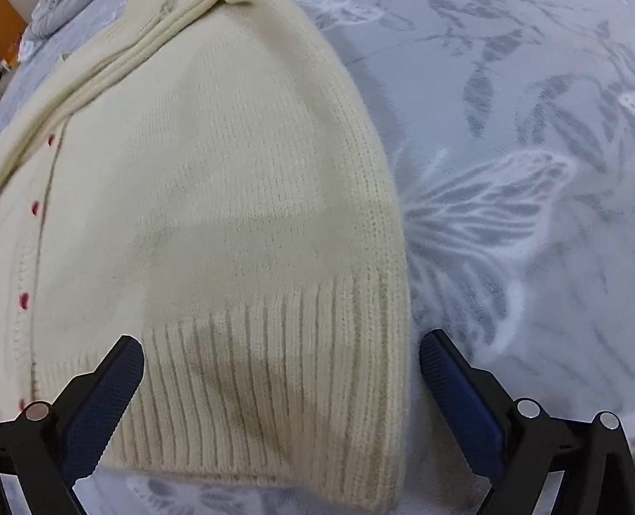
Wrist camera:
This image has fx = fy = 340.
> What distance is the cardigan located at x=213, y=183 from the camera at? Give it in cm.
~14.2 cm
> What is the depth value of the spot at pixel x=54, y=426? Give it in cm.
~5.3 cm
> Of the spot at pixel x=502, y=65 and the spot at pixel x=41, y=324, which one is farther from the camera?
the spot at pixel x=41, y=324
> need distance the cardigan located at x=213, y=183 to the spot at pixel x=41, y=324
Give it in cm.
~14.8 cm
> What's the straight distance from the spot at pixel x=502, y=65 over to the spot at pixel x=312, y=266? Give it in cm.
~12.9 cm
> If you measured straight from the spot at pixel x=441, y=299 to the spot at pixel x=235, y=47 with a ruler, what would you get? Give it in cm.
~17.9 cm
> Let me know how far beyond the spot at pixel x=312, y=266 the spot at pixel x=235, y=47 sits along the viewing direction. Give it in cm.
~6.2 cm
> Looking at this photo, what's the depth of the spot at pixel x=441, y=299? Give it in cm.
~10.7 cm
